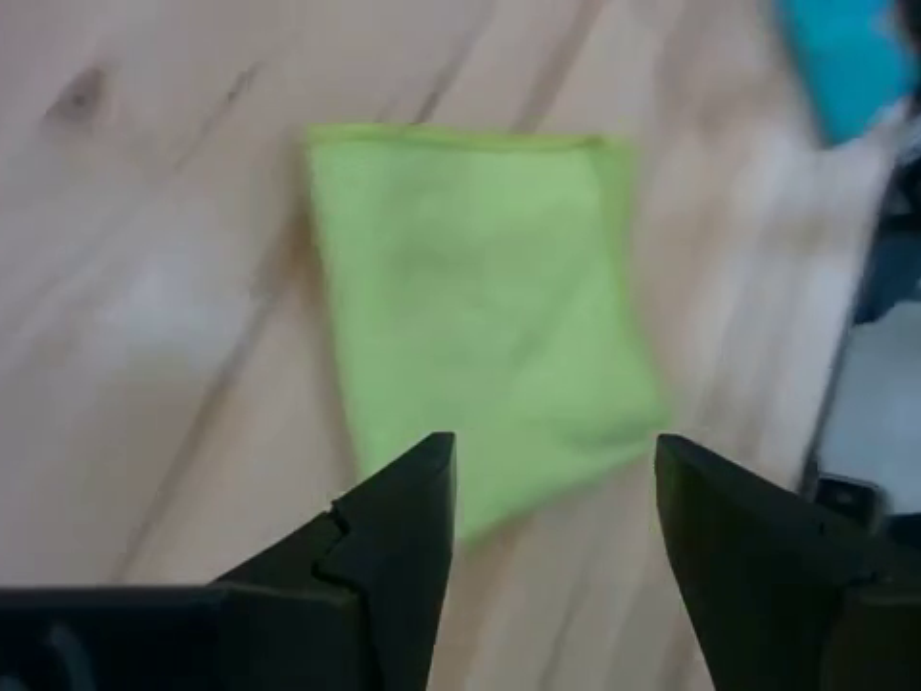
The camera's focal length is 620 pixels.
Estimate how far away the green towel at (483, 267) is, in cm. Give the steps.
Physical size ~ 15.3 cm
Endpoints: (465, 133), (516, 513)
Size in the image = sqrt((516 - 465)**2 + (513 - 133)**2) = 383 px
Depth = focal length * physical size / size in the image = 620 * 15.3 / 383 = 24.8 cm
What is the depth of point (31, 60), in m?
0.15
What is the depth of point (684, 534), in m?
0.09
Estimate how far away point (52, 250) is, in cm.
16.0
